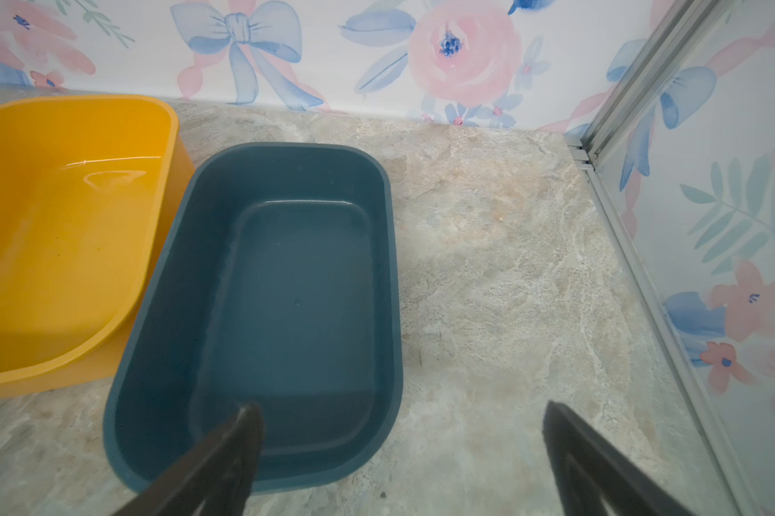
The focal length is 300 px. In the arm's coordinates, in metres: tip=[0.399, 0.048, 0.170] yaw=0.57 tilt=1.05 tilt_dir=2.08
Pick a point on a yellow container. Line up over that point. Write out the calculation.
Yellow container: pixel (96, 164)
Where the gripper would land: (383, 437)
Error right in the image ≈ -0.304 m
Error up in the image ≈ 0.233 m
Image right, in the arm's axes = (cos(yaw), sin(yaw)) = (cos(0.57), sin(0.57)) = (0.842, 0.540)
Image up, in the arm's axes = (-sin(yaw), cos(yaw)) = (-0.540, 0.842)
Move = error right · image right + error up · image up = -0.304 · (0.842, 0.540) + 0.233 · (-0.540, 0.842) = (-0.382, 0.032) m
New position = tip + move = (0.399, 0.048) + (-0.382, 0.032) = (0.017, 0.080) m
Length of the move = √((-0.382)² + 0.032²) = 0.383 m
Lined up before the move (within 0.02 m)? 0.383 ≥ 0.02, so no
